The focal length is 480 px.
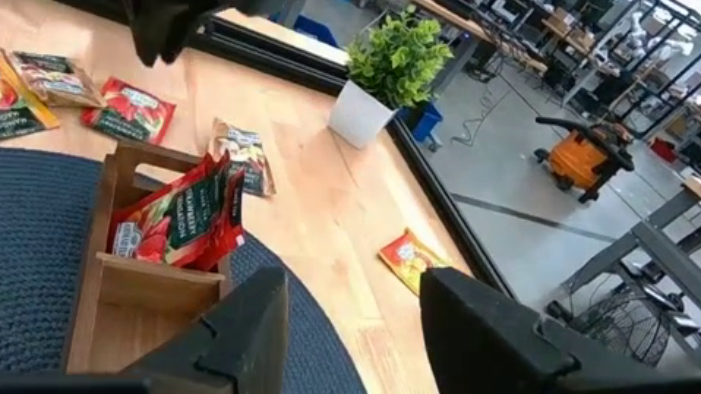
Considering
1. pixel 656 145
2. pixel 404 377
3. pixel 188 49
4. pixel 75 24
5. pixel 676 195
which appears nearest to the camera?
pixel 404 377

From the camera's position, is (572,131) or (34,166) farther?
(572,131)

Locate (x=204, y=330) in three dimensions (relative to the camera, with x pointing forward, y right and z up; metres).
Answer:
(0.068, -0.022, -0.020)

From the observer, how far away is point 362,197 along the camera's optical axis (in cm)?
51.3

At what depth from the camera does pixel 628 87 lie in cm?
455.2

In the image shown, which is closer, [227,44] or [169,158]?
[169,158]

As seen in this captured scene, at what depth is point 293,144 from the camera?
0.514 meters

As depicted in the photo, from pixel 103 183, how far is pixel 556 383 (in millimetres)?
263

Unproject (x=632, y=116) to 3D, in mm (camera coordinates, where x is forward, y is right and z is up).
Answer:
(4545, 2576, 739)

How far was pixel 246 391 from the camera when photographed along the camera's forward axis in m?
0.065

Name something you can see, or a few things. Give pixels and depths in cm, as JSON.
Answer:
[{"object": "red tea sachet", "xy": [182, 216], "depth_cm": 26.7}]

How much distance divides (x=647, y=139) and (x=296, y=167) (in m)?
4.848

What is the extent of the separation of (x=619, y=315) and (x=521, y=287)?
0.488 meters

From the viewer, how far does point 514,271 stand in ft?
8.134

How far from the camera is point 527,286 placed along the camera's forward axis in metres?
2.438

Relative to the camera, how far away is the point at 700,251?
2.725 metres

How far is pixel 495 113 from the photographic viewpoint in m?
4.400

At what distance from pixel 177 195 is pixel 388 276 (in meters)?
0.228
